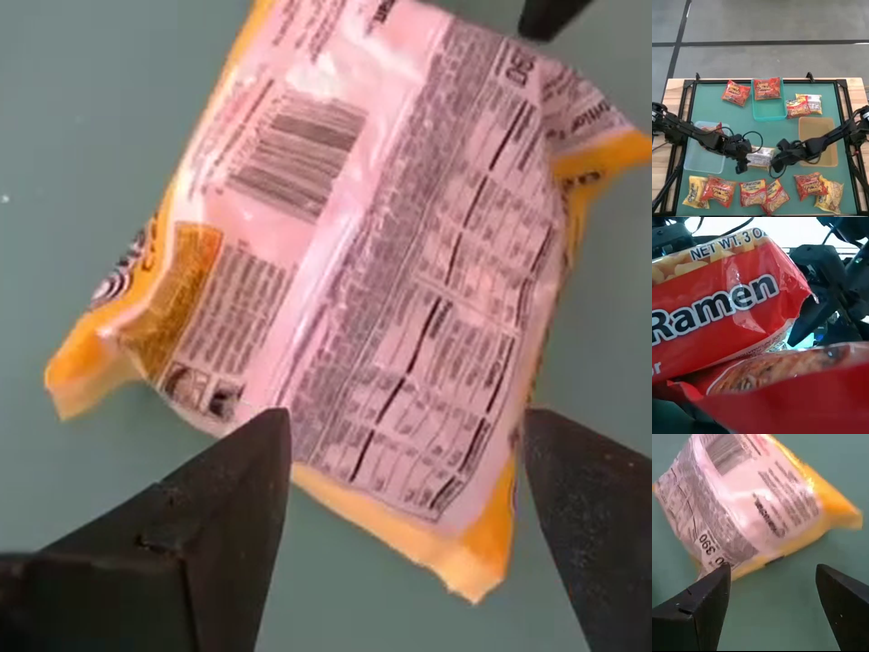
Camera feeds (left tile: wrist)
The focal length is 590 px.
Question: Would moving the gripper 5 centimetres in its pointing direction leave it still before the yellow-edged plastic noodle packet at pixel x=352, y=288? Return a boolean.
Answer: False

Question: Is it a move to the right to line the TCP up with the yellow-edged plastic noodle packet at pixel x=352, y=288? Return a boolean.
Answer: False

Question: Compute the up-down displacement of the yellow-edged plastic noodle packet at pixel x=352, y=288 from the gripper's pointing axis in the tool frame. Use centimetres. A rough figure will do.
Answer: Up by 2 centimetres

